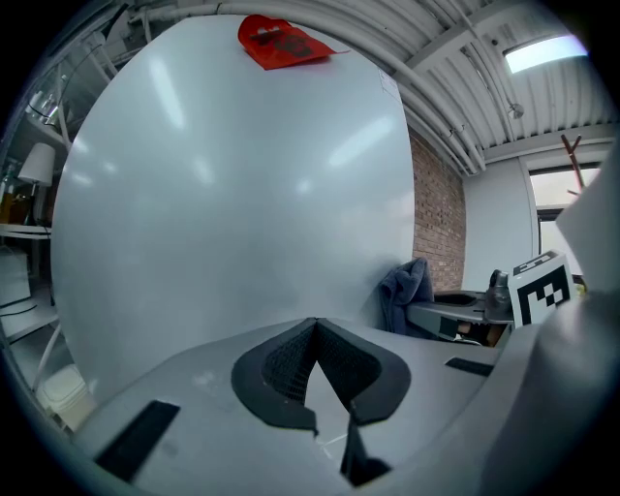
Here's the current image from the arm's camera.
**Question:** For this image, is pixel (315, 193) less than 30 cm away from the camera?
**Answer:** Yes

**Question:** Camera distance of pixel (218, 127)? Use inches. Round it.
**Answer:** 4 in

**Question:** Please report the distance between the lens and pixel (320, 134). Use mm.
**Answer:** 135 mm

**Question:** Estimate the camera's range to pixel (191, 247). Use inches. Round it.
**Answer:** 4 in

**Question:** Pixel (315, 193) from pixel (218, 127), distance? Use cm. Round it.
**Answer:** 11 cm

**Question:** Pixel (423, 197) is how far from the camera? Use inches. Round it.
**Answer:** 47 in

